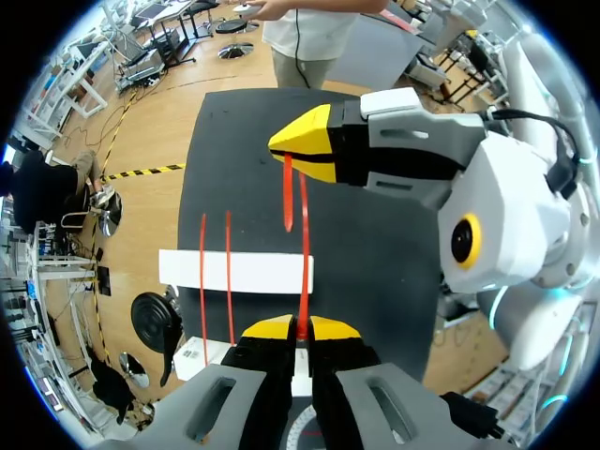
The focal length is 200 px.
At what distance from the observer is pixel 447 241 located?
0.311 feet

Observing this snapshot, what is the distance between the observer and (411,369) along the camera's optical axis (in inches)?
17.02

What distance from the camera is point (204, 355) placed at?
10.91 inches

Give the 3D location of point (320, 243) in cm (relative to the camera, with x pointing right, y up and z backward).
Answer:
(3.4, -2.5, -43.4)

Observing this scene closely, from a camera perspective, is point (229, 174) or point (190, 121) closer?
point (229, 174)

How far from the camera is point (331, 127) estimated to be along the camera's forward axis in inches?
3.67

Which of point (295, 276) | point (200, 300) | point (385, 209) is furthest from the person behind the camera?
point (385, 209)

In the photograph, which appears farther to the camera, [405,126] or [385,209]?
[385,209]

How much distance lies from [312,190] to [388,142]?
0.356 m

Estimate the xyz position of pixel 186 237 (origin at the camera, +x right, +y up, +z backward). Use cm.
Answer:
(-26.9, -1.3, -39.6)

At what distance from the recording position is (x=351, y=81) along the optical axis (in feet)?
4.456

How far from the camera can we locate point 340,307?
0.426 metres

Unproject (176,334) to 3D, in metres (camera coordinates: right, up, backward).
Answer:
(-0.596, -0.478, -0.696)

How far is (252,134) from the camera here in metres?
0.439

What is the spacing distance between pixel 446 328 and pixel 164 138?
2850 mm

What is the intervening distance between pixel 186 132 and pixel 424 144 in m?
1.608

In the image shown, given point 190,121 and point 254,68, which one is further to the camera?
point 254,68

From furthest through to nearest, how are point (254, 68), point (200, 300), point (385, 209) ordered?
point (254, 68), point (385, 209), point (200, 300)

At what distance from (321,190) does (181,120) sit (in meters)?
1.478

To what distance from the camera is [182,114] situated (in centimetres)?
117.6

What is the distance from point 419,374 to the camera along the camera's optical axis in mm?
434

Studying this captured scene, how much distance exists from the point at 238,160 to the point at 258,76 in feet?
4.803

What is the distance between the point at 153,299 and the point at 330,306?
80.2 cm
